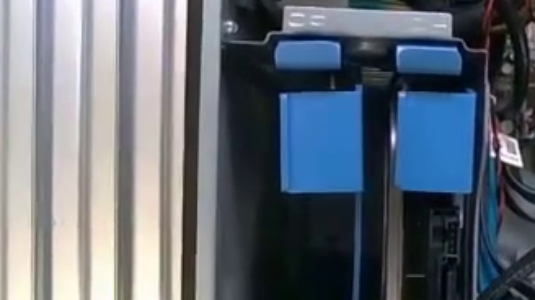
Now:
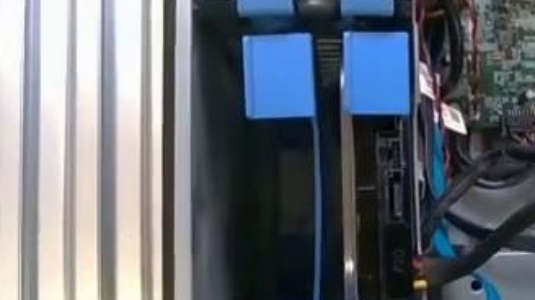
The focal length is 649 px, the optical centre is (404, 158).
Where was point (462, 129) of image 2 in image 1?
[517, 160]
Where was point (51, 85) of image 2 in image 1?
[65, 74]
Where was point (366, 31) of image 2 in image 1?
[425, 91]
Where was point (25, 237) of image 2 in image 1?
[37, 238]
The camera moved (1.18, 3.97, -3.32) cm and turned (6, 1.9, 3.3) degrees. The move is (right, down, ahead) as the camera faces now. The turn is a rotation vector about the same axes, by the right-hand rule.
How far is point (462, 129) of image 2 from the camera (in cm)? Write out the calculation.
In image 1: (517, 160)
Lens distortion: small
With the camera's turn undone = (517, 160) rotated by (-6, -1.9, -3.3) degrees = (497, 222)
Disparity in y = 222 − 129 = 93 px
Pixels from centre = 222 − 158 = 64 px
Depth = (focal length × move down − pixels from centre × move ahead) / disparity = (649 × 3.97 − 64 × (-3.32)) / 93 = (2576.53 − (-212.48)) / 93 = 2789.01 / 93 = 30.0 cm
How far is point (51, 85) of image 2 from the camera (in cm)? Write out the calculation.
In image 1: (65, 74)
Lens distortion: small
With the camera's turn undone = (65, 74) rotated by (-6, -1.9, -3.3) degrees = (37, 162)
Disparity in y = 162 − 85 = 77 px
Pixels from centre = 162 − 158 = 4 px
Depth = (focal length × move down − pixels from centre × move ahead) / disparity = (649 × 3.97 − 4 × (-3.32)) / 77 = (2576.53 − (-13.28)) / 77 = 2589.81 / 77 = 33.6 cm
